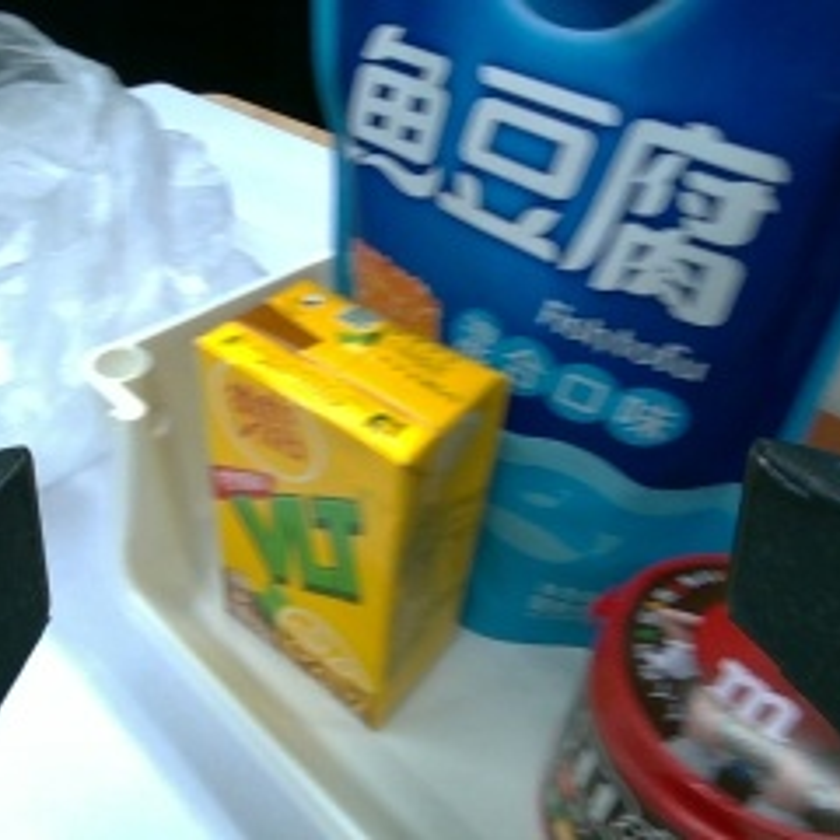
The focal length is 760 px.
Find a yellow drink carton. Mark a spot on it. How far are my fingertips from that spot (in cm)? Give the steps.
Where the fingertips would meet: pixel (381, 464), depth ≈ 11.2 cm
Yellow drink carton: pixel (351, 411), depth ≈ 16.4 cm
Forward = object depth - fingertip depth = 16.4 - 11.2 = 5.2 cm
Right of the fingertips ≈ -0.2 cm
Down from the fingertips ≈ -0.8 cm
Distance = √(forward² + right² + down²) = √(5.2² + (-0.2)² + (-0.8)²) = 5.3 cm
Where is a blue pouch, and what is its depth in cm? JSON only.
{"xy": [638, 169], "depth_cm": 15.9}
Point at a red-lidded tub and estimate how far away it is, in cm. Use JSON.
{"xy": [701, 757], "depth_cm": 14.1}
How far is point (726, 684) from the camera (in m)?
0.15
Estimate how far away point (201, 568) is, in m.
0.26
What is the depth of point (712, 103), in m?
0.15
